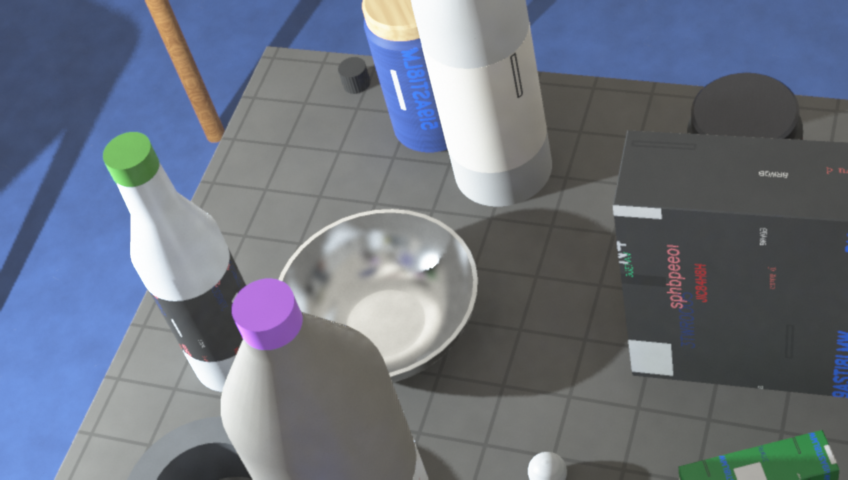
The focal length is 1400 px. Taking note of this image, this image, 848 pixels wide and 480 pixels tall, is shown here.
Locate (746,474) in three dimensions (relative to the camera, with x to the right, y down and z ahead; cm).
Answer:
(18.9, 13.7, 81.8)

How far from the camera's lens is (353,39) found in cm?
209.0

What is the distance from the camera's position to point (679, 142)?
0.828 meters

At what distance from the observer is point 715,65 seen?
6.327 ft

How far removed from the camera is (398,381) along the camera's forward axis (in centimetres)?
98.6

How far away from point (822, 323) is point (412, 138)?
37.3 cm

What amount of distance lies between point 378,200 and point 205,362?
201 millimetres

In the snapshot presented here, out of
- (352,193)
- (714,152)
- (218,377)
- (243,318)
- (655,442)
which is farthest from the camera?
(352,193)

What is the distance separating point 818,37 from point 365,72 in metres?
0.980

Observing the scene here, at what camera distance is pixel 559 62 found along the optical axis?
6.513 ft

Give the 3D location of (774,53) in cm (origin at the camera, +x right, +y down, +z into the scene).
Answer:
(48.2, -25.6, 192.2)

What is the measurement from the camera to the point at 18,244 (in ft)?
6.422

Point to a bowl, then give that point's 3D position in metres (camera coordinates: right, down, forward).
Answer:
[389, 284], at (-0.025, 0.033, 1.034)

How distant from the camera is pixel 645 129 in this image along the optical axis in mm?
1087

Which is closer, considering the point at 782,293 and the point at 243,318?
the point at 243,318

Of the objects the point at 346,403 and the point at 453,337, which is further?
the point at 453,337

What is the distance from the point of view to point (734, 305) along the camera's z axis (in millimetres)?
861

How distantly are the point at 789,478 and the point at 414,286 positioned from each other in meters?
0.325
